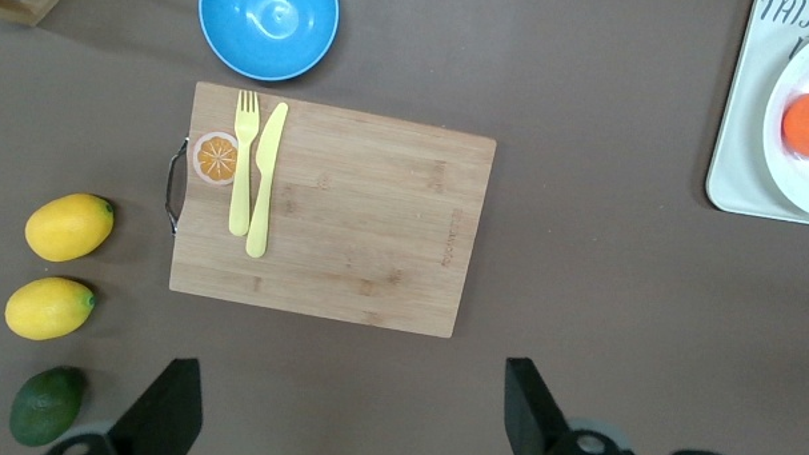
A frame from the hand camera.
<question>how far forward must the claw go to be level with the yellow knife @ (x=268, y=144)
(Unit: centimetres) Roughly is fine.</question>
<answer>Approx. 40 cm.</answer>
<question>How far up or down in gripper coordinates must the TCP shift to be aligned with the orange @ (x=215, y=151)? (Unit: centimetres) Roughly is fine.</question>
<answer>5 cm up.</answer>
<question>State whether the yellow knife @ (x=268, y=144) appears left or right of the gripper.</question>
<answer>Left.</answer>
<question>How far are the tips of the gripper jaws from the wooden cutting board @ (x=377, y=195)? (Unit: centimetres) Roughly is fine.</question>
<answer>Approx. 41 cm.</answer>
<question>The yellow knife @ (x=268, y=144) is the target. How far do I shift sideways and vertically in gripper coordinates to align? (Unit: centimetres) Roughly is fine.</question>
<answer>12 cm left / 6 cm up.</answer>
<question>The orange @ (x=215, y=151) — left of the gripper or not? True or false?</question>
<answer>True.</answer>
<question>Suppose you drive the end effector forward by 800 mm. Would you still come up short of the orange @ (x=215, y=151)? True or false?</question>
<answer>False.</answer>
